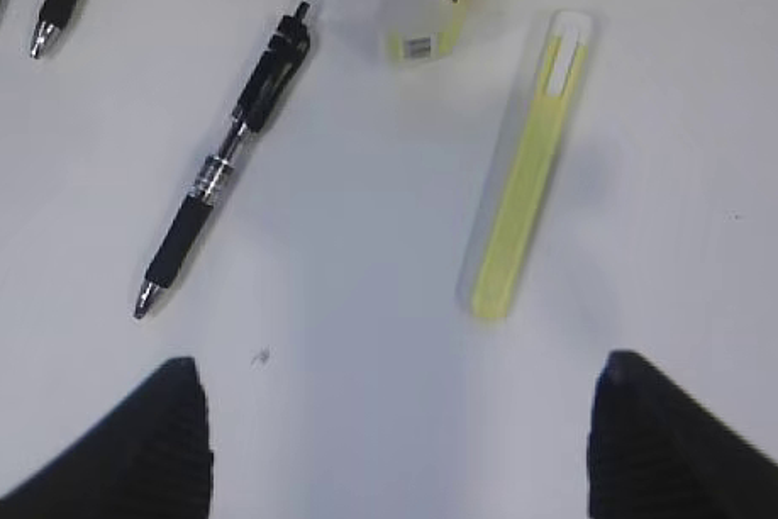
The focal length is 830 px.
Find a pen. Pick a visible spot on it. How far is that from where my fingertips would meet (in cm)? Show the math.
Where the fingertips would meet: pixel (393, 377), depth ~ 12.1 cm
Pen: pixel (290, 44), depth ~ 34.3 cm
Ahead = object depth - fingertip depth = 34.3 - 12.1 = 22.2 cm
Right of the fingertips ~ -4.4 cm
Down from the fingertips ~ -9.1 cm
Distance = sqrt(ahead**2 + right**2 + down**2) = sqrt(22.2**2 + (-4.4)**2 + (-9.1)**2) = 24.4 cm
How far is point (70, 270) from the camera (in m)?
0.351
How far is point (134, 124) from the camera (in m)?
0.356
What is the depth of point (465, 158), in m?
0.339
